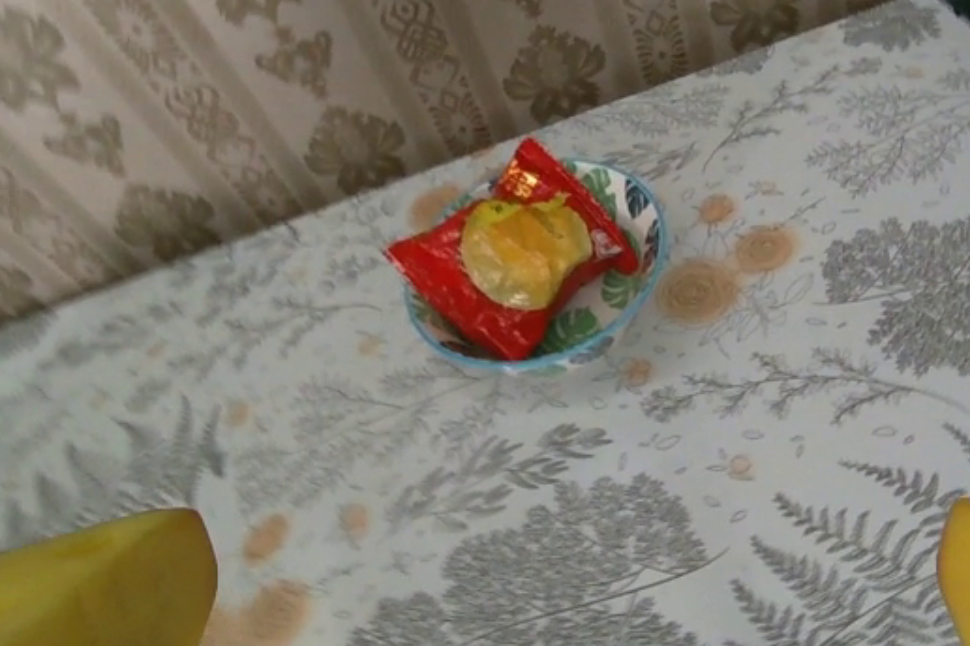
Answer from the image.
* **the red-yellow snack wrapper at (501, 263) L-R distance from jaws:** left 30 millimeters
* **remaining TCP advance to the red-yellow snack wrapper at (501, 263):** 236 millimeters
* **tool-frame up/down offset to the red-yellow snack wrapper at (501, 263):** down 71 millimeters
